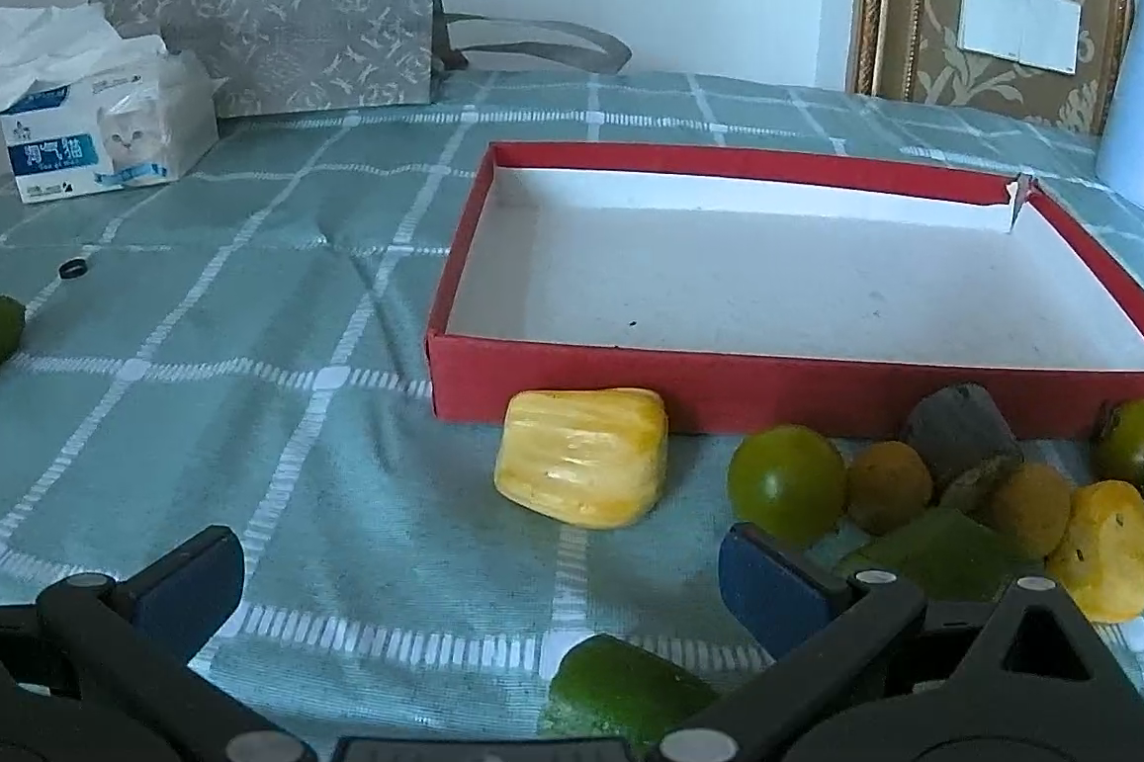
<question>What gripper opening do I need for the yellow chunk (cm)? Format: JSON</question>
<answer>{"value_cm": 4.9}</answer>
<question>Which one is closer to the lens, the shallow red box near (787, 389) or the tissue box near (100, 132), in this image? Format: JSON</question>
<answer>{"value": "shallow red box"}</answer>
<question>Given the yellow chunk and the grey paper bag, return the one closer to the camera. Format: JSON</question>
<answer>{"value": "yellow chunk"}</answer>
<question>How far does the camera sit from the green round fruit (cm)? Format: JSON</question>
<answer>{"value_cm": 18.3}</answer>
